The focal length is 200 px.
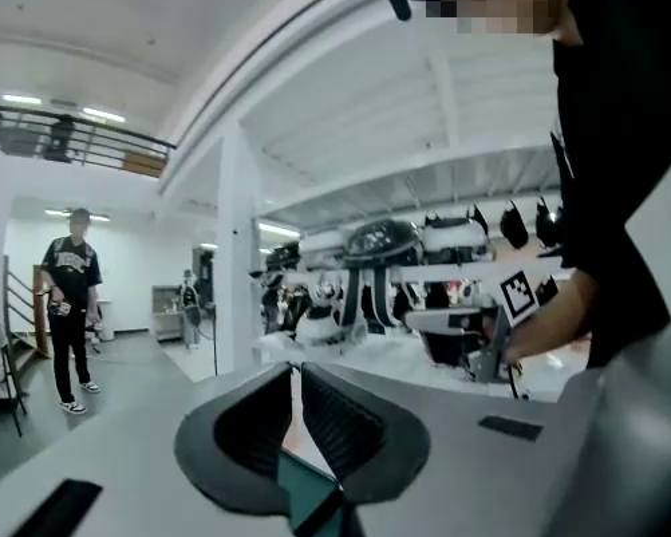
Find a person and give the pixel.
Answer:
(68, 310)

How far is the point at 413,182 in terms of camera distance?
900 mm

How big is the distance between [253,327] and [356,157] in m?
2.247

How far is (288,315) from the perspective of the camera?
1.462 m

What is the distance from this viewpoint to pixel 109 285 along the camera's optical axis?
2407 mm

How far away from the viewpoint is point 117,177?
189.7 centimetres

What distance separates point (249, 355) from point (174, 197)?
2.604 metres

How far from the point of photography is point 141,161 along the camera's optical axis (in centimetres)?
223.9

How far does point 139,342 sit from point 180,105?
5612mm

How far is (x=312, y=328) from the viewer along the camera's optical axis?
3.395 ft

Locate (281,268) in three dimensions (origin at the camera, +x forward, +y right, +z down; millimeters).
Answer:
(1153, -312, 1)

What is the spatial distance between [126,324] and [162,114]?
5677 millimetres

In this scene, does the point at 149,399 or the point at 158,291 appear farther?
the point at 158,291

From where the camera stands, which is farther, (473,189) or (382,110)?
(382,110)

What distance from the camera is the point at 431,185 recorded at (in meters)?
0.933

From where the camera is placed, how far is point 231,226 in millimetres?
1182

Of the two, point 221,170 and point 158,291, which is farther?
point 158,291

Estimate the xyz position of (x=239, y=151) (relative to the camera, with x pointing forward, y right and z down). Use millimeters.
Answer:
(1241, -679, -867)
